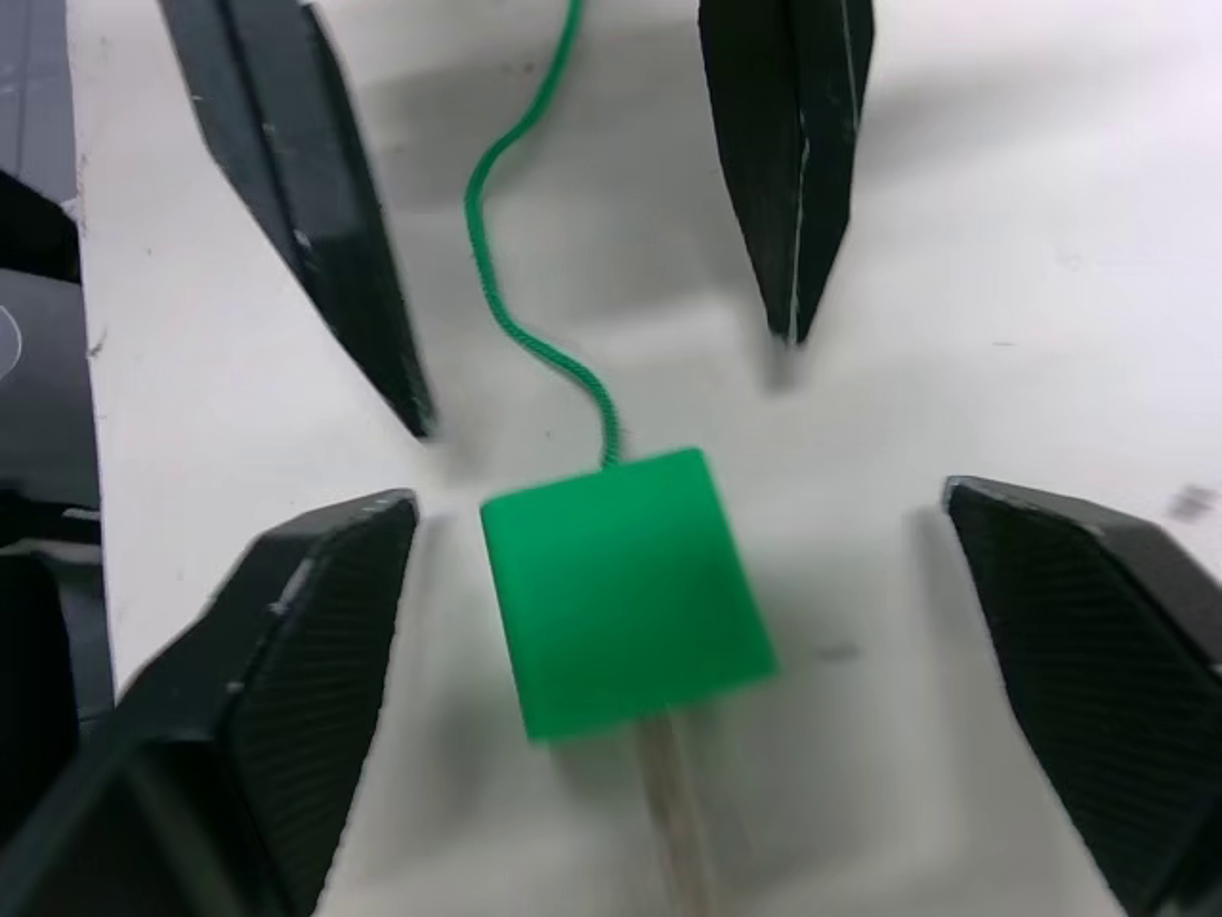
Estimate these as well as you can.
How broad is the green block located at (x=631, y=619)?
(A) 0.6 inches
(B) 0.4 inches
(C) 1.1 inches
=> C
